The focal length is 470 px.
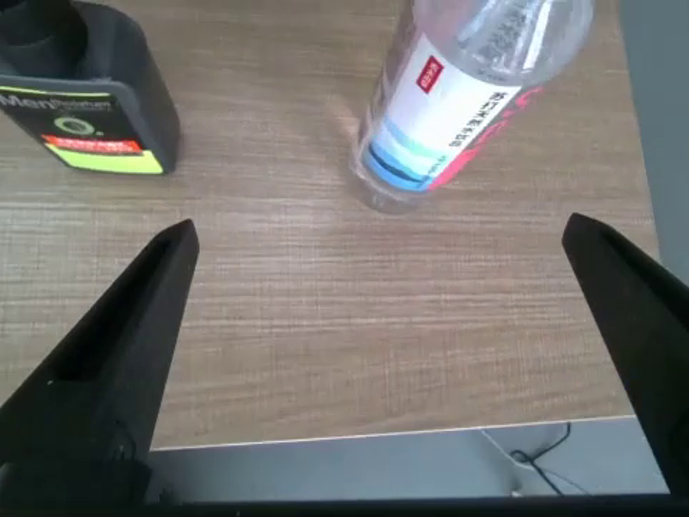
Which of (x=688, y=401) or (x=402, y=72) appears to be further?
(x=402, y=72)

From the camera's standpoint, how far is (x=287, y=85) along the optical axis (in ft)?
1.064

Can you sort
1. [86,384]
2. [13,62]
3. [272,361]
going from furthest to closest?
[272,361]
[13,62]
[86,384]

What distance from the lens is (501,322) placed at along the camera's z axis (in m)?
0.310

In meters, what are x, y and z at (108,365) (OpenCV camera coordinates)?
(-0.039, 0.018, 0.077)

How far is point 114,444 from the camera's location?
0.073 m

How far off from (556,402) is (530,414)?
2.0 centimetres

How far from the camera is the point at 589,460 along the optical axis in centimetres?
105.4

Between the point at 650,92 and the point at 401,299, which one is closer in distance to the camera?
the point at 401,299

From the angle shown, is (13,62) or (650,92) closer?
(13,62)

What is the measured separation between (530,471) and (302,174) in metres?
0.982

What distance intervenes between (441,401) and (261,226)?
0.524 feet

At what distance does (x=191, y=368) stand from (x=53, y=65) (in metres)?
0.174

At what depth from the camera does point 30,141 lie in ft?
0.955

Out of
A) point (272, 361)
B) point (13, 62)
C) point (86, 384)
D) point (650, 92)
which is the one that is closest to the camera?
point (86, 384)

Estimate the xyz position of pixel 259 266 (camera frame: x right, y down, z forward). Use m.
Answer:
(-0.054, 0.005, 0.296)

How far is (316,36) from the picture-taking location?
0.336 metres

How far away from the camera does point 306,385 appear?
11.28 inches

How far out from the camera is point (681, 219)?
1.173 m

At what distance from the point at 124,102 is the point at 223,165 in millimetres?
109

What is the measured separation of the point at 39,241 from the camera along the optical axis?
0.279 m

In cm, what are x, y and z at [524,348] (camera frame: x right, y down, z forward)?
(11.9, 5.9, 30.9)

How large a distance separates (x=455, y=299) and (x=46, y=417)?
0.268m
